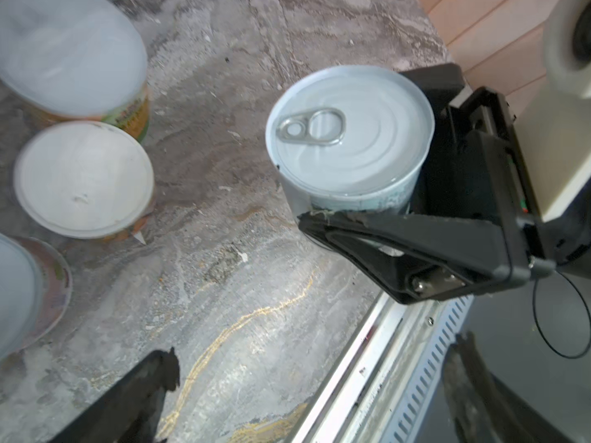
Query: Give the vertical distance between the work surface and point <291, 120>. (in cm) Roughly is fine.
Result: 16
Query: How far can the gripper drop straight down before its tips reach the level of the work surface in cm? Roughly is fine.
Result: 18
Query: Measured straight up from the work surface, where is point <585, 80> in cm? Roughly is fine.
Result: 24
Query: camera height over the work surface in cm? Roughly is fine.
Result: 27
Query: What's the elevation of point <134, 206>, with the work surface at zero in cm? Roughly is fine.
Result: 7
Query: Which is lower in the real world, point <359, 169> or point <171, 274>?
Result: point <171, 274>
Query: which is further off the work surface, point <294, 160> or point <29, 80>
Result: point <294, 160>
